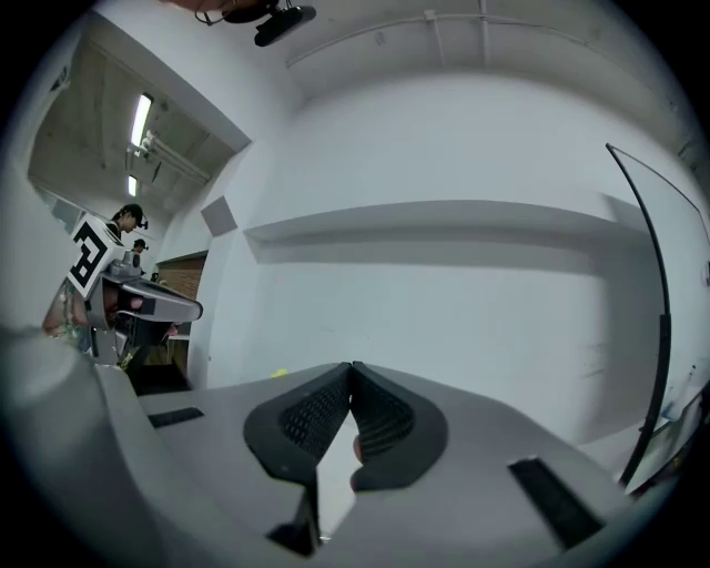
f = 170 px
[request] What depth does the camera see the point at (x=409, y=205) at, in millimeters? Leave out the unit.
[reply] 520
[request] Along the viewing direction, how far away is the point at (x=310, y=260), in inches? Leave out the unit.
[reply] 31.5
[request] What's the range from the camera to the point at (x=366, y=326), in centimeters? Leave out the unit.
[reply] 61.5
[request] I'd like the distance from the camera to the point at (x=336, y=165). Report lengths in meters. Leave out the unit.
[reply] 0.681
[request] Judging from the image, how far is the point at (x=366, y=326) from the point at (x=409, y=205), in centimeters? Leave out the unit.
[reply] 45.8
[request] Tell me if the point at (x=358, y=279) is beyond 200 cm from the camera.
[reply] nope
